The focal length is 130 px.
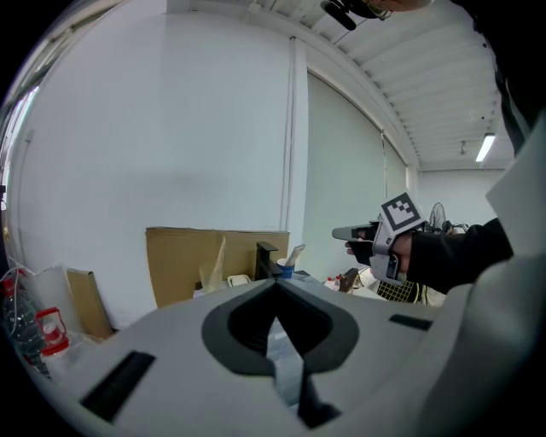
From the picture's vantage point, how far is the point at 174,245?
0.412 metres

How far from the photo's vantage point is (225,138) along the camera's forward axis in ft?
1.581

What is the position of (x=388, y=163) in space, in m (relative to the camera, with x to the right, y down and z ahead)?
(1.905, -0.913, 1.615)

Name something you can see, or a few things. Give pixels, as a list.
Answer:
- pale toothbrush (296, 253)

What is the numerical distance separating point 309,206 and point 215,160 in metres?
0.654

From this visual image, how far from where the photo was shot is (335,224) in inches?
40.30

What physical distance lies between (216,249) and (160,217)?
0.840ft

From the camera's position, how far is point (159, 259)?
38.6 centimetres

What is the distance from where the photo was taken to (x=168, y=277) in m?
0.399

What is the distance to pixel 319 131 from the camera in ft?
2.920

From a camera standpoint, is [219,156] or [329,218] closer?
[219,156]

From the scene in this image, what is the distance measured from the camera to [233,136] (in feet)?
1.623

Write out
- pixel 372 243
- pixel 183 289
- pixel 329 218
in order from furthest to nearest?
pixel 329 218
pixel 183 289
pixel 372 243

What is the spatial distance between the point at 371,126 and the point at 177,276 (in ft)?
8.354

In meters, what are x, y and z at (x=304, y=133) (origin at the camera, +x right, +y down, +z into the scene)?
(0.171, -0.463, 0.618)

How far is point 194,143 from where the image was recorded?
1.412 feet

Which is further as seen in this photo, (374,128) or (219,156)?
(374,128)

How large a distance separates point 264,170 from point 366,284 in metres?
1.504
